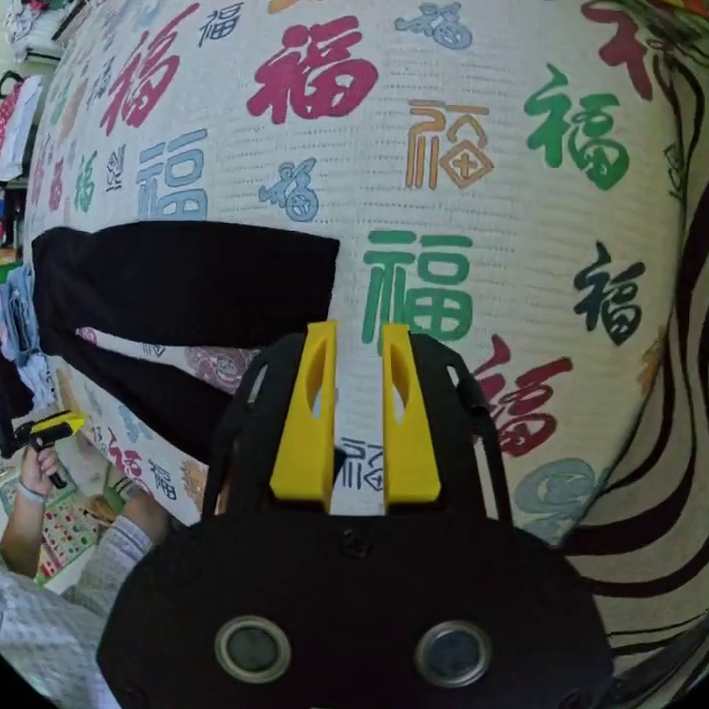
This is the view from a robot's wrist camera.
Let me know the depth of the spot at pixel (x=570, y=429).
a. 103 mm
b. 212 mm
b
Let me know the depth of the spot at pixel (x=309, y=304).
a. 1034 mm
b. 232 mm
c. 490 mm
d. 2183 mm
b
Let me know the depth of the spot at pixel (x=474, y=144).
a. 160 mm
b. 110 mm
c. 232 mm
a
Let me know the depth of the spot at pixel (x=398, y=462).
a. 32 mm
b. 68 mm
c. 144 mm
b
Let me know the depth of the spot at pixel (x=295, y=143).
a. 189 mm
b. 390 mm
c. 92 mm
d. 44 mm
a
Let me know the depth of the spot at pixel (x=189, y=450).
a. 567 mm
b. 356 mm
b
